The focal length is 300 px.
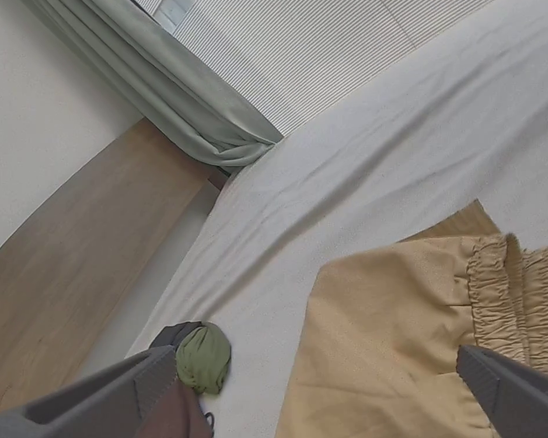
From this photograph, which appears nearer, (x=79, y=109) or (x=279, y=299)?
(x=279, y=299)

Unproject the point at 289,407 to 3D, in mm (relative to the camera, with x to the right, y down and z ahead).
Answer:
(10, 174, 255)

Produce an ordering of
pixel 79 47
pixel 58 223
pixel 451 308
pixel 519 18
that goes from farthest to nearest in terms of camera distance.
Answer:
pixel 79 47, pixel 58 223, pixel 519 18, pixel 451 308

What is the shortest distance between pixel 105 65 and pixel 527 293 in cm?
145.6

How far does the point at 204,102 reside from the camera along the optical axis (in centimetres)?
114.7

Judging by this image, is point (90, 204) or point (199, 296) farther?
point (90, 204)

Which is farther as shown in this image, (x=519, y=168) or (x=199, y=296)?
(x=199, y=296)

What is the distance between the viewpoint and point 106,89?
3.966 feet

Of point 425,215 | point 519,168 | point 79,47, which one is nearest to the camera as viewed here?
point 519,168

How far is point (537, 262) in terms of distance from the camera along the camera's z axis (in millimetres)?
163

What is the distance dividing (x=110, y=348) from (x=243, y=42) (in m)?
1.196

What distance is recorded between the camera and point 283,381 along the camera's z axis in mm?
335

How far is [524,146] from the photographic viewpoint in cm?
26.3

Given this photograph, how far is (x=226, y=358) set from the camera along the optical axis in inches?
17.33

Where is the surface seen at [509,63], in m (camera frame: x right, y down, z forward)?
(0.389, -0.260, 0.372)

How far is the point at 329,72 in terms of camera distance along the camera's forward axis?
3.557ft

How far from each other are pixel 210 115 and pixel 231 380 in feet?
3.369

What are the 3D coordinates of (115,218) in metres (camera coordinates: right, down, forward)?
(-0.555, 0.003, 1.008)

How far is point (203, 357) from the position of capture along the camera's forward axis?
434mm

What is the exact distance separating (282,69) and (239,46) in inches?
7.99

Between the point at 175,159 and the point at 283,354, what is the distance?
1081 mm

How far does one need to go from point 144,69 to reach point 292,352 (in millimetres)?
1178

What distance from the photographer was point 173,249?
45.79 inches
